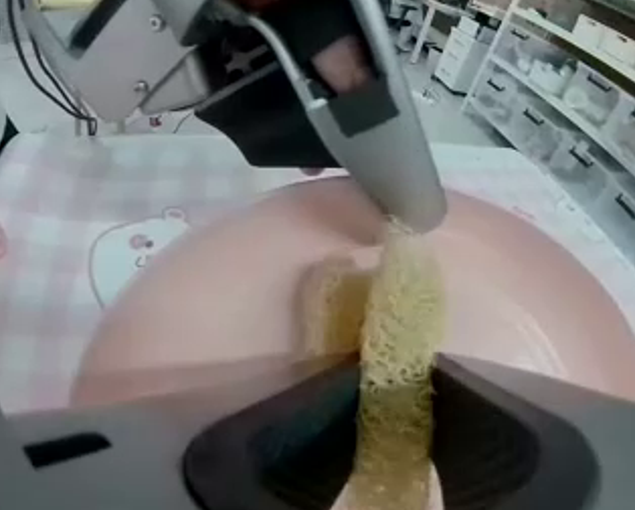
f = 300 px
Operator: Any idea how far pixel (x=160, y=201) is from pixel (x=516, y=92) in m? Answer in JSON.
Robot: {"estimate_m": 2.45}
Operator: depth of pixel (x=571, y=88)
In m, please. Answer in JSON.
Robot: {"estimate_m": 1.29}
Operator: How far off is pixel (x=589, y=114) from whoever took this picture in m? Answer in JSON.
Robot: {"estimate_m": 1.22}
Operator: quick q: pixel (x=516, y=92) farther from cam than pixel (x=425, y=49)? Answer in JSON.
Robot: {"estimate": false}
Operator: Give the depth of pixel (x=619, y=217) relative to the camera. In m, please. Answer in JSON.
Robot: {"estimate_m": 1.14}
Operator: which one closer to camera, pixel (x=532, y=173) or pixel (x=160, y=201)? Answer in JSON.
Robot: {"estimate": "pixel (x=160, y=201)"}
Operator: Please compute the straight-line distance between pixel (x=425, y=49) and pixel (x=532, y=173). In m, please. Answer in JSON.
Robot: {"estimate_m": 3.47}
Operator: what's the real distance pixel (x=619, y=217) to pixel (x=589, y=114)
In m, please. Answer in JSON.
Robot: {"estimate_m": 0.67}
